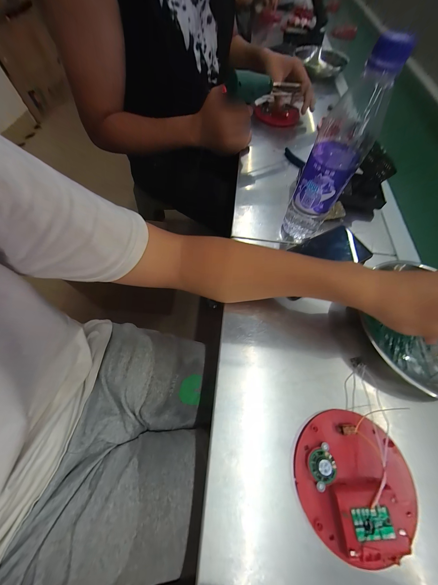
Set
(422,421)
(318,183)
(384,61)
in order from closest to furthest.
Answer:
(384,61)
(318,183)
(422,421)

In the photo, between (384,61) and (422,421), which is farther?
(422,421)

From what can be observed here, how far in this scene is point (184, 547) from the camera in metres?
0.26

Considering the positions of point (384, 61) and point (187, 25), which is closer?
point (384, 61)

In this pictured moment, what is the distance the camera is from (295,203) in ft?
1.01

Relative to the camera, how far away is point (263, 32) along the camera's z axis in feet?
3.41

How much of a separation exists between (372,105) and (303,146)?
33.5cm

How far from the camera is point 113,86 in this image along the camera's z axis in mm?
503

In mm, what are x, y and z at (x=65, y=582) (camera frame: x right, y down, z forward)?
(-180, 339, 254)

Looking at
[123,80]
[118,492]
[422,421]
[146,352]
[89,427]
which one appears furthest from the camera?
[422,421]

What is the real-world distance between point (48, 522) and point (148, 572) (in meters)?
0.14

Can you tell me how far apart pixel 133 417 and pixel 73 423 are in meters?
0.09

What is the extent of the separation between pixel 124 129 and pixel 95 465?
2.301 feet

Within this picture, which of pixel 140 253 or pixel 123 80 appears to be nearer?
pixel 140 253

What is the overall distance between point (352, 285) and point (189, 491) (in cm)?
34.3

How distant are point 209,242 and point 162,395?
282 millimetres

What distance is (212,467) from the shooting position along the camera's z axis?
0.734 ft

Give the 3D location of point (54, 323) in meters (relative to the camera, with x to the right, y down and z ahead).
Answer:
(-0.214, 0.039, 0.270)

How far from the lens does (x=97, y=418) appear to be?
0.33 m

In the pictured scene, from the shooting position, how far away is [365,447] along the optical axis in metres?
0.23

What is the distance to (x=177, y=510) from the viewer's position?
0.28 meters

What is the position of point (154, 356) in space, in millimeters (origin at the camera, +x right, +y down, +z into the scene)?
(-122, 121, 394)

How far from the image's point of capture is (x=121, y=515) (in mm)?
273
